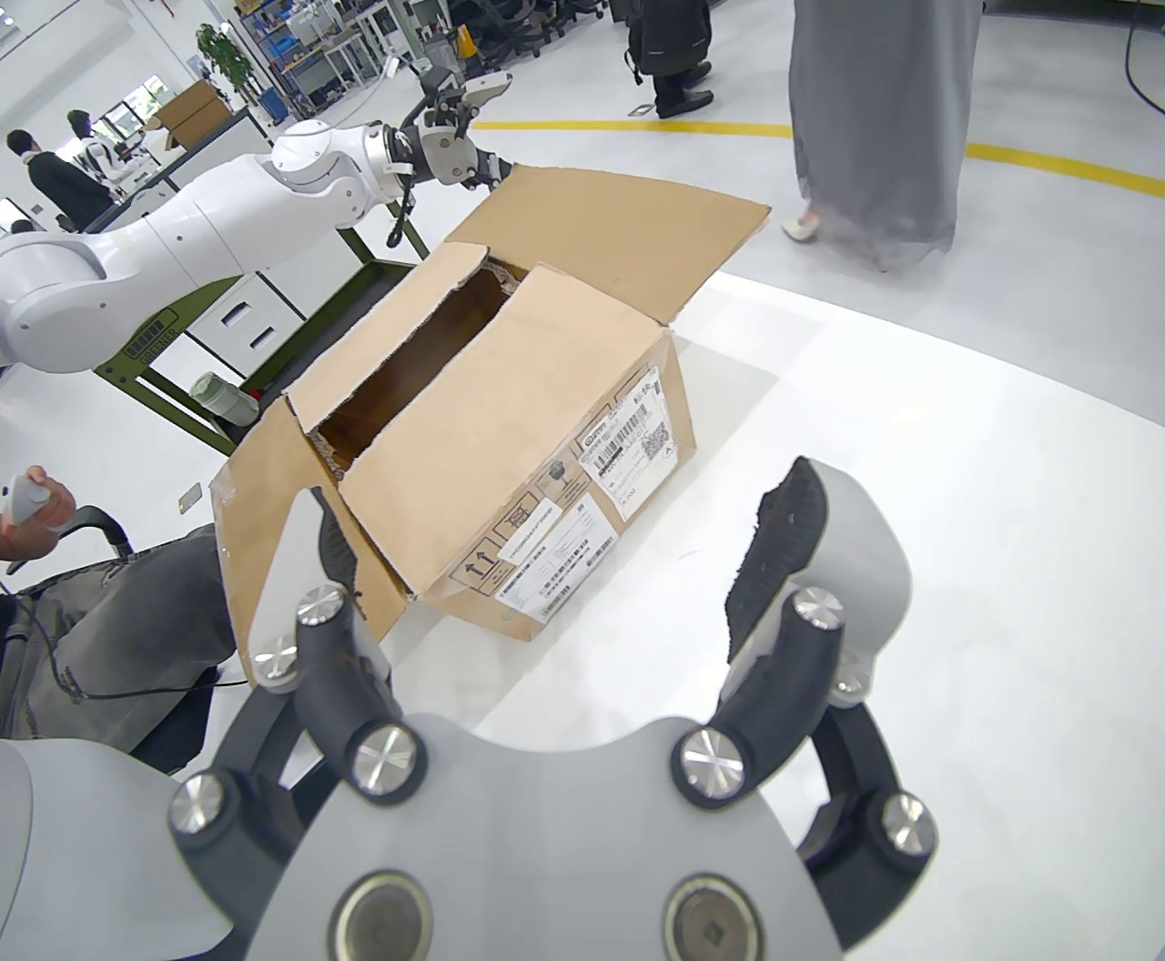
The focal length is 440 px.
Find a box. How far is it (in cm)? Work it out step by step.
Pixel: (511, 409)
Edges: (375, 547), (726, 196)
Apparent size = sqrt((726 - 375)^2 + (547 - 196)^2) = 496 px
Real size ≈ 34.6 cm
Distance = focal length * real size / apparent size = 440 * 34.6 / 496 = 30.7 cm
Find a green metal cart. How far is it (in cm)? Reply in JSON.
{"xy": [156, 338], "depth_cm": 71.1}
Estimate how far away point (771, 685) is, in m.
0.06
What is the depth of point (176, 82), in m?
4.33
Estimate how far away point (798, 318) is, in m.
0.44
